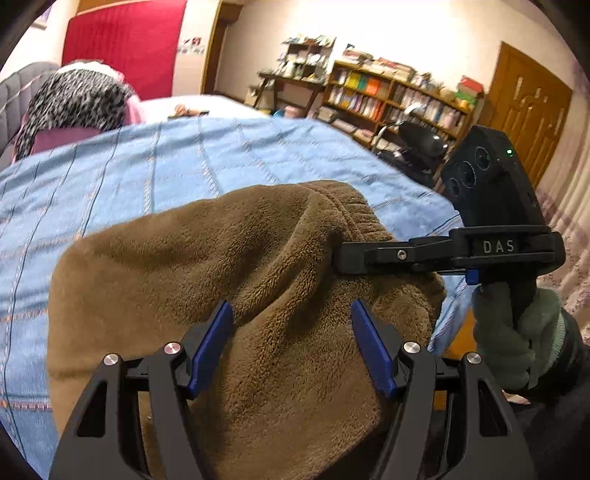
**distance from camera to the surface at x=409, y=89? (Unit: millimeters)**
1631 mm.

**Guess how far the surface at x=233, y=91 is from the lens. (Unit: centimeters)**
It's roughly 410.1 cm from the lens.

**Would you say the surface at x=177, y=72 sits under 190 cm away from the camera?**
No.

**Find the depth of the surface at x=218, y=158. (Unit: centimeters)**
51.5 cm, roughly.

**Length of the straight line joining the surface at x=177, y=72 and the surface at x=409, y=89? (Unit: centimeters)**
Around 325.0 cm, point to point.

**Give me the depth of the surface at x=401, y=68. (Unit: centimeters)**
Roughly 152.8 cm from the viewpoint.

